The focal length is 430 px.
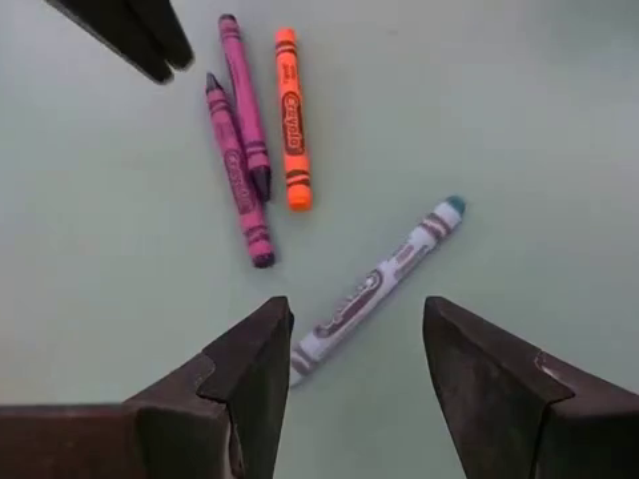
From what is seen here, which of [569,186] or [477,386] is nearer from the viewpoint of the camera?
[477,386]

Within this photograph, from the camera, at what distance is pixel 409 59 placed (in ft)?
0.545

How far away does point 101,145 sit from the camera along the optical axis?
0.190 metres

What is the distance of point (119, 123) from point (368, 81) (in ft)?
0.367

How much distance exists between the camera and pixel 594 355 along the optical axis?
0.121m

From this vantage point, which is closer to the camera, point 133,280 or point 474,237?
point 474,237

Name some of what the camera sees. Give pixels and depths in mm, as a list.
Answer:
- orange crayon [290,119]: 162 mm
- blue-grey paper-wrapped crayon [377,288]: 141 mm
- green table mat [579,159]: 139 mm

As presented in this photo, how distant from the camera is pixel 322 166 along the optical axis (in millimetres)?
161

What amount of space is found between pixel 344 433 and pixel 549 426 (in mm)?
84

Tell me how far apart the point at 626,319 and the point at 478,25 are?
115mm

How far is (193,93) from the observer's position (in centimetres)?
18.7

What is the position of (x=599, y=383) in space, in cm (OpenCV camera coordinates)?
(4.2, 2.2, 6.4)

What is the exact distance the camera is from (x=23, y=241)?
7.26 inches

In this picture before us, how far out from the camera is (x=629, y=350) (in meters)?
0.119

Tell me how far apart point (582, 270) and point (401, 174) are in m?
0.064

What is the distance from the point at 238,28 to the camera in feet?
0.605

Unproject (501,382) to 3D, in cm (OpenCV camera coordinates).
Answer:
(2.9, 2.3, 6.9)

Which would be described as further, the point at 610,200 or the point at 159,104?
the point at 159,104
